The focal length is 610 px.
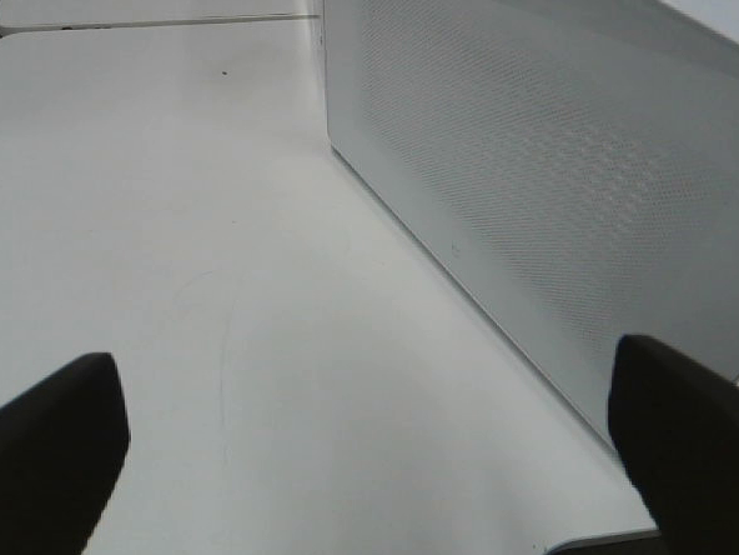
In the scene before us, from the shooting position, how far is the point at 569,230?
0.321m

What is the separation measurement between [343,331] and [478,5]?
0.225m

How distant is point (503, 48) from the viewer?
0.304 meters

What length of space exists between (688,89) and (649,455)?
17.2 cm

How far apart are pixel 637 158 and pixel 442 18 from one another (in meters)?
0.136

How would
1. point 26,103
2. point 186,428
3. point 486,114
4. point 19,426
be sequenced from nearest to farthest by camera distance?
point 19,426, point 486,114, point 186,428, point 26,103

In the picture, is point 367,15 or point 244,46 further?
point 244,46

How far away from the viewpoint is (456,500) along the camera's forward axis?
359mm

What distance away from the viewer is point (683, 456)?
100mm

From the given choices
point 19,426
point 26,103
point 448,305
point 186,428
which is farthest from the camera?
point 26,103

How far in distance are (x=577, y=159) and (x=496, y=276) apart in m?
0.125

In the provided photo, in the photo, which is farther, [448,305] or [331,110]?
[331,110]

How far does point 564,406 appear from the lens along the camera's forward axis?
1.302 ft

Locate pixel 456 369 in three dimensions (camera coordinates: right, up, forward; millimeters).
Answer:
(58, -61, 411)

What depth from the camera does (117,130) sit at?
0.560 m

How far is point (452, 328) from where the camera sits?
43.2 cm

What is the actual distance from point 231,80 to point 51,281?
0.273 meters

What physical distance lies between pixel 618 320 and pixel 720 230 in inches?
3.35

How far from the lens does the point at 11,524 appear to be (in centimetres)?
8.7

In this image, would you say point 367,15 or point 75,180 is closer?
point 367,15

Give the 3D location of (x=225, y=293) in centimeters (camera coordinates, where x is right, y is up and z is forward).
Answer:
(-10.4, -1.1, 44.7)

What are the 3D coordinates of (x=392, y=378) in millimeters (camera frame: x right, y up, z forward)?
(15, -66, 407)

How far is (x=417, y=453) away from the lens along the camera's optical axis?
1.233 ft
